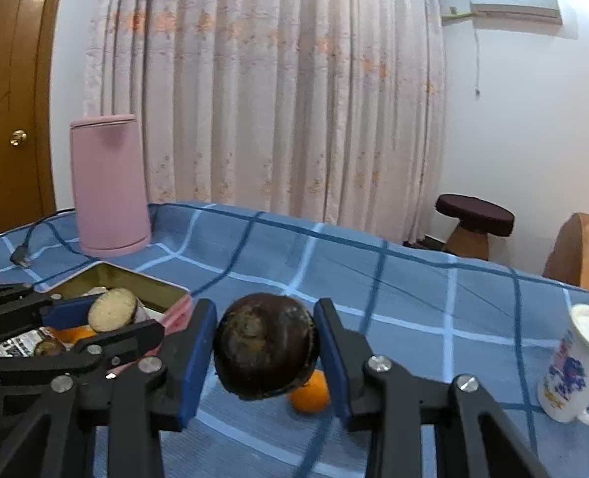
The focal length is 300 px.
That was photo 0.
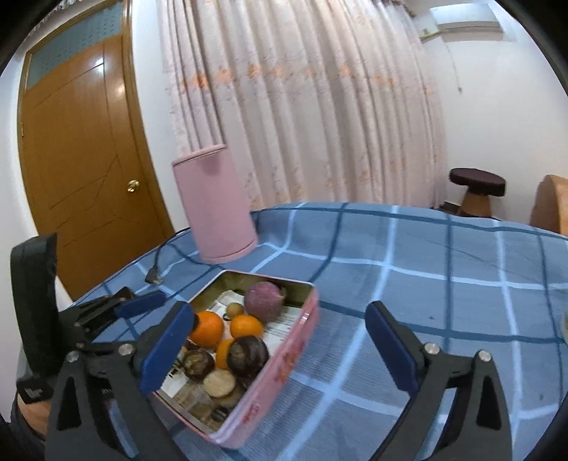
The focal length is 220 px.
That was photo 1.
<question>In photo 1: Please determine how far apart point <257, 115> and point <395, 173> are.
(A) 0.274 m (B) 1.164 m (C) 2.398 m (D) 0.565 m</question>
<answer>B</answer>
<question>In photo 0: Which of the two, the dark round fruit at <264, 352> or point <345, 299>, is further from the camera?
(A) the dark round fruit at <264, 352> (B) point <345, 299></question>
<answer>B</answer>
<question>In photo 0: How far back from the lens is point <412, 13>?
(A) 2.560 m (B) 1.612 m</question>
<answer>B</answer>
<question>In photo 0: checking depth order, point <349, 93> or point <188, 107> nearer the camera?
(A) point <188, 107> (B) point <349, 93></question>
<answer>A</answer>
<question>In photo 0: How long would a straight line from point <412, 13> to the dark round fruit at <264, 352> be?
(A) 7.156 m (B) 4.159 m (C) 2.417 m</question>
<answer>C</answer>
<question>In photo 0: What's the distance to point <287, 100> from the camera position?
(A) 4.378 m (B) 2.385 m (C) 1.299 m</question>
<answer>C</answer>
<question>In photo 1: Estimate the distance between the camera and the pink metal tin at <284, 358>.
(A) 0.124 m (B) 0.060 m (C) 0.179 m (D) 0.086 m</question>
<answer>C</answer>
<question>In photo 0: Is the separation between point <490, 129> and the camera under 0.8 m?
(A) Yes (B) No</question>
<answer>B</answer>
